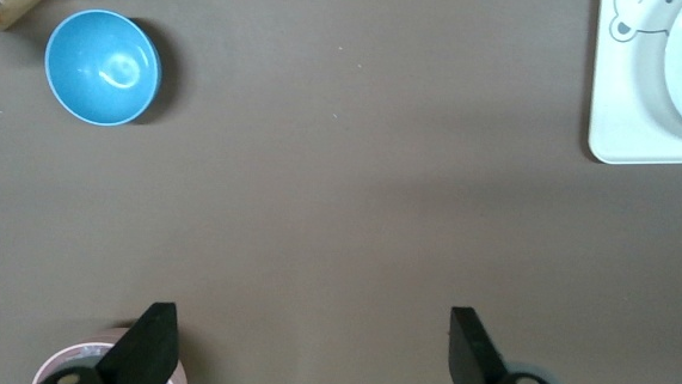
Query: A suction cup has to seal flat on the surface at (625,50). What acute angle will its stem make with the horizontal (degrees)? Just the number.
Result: 90
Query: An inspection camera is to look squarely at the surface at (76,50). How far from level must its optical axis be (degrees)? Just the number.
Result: 46
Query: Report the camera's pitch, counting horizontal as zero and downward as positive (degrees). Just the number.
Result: 75
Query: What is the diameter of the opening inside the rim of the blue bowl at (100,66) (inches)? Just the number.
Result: 5
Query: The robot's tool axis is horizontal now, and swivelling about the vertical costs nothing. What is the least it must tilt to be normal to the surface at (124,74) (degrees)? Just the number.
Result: 89
